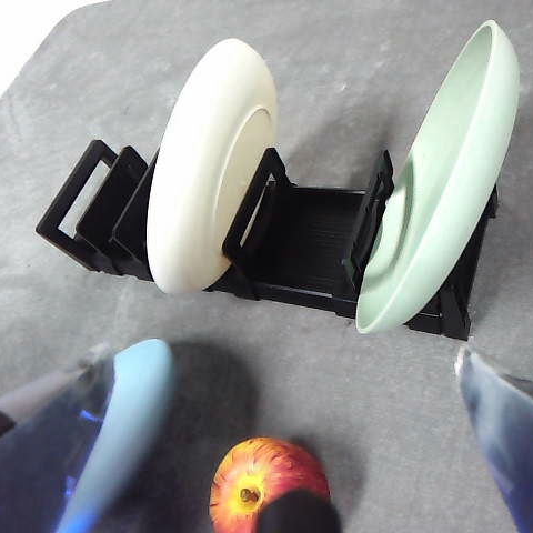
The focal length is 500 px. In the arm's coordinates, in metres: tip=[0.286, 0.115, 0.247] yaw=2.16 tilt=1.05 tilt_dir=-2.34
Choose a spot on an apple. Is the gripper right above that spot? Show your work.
Apple: at (264, 466)
Where the gripper would land: (415, 522)
Error right in the picture ≈ -0.076 m
Error up in the picture ≈ 0.023 m
Picture right, in the arm's axes = (cos(yaw), sin(yaw)) = (cos(2.16), sin(2.16)) = (-0.556, 0.831)
Picture up, in the arm's axes = (-sin(yaw), cos(yaw)) = (-0.831, -0.556)
Move = error right × picture right + error up × picture up = -0.076 × (-0.556, 0.831) + 0.023 × (-0.831, -0.556) = (0.023, -0.076) m
Target = tip + move = (0.286, 0.115) + (0.023, -0.076) = (0.309, 0.039) m
Distance to move = √(0.023² + (-0.076)²) = 0.079 m
Lined up (within 0.02 m)? 0.079 ≥ 0.02, so no
